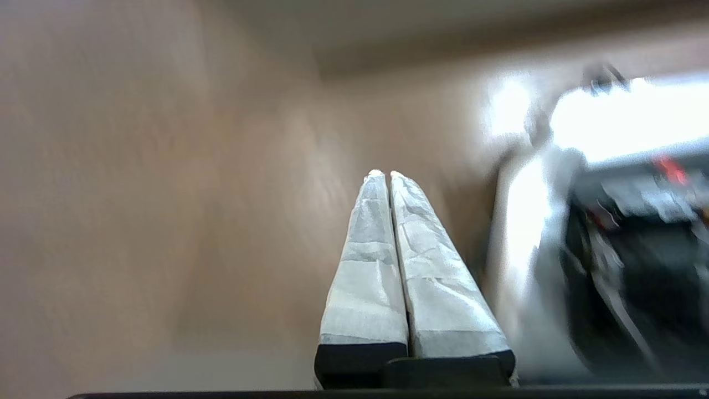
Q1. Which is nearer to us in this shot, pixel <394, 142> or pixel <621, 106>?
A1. pixel <621, 106>

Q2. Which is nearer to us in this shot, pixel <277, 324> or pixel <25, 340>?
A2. pixel <277, 324>

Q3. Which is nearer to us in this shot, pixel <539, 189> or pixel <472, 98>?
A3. pixel <539, 189>

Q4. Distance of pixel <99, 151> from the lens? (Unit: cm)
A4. 102.6

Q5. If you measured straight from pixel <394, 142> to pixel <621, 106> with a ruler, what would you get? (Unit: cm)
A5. 43.4

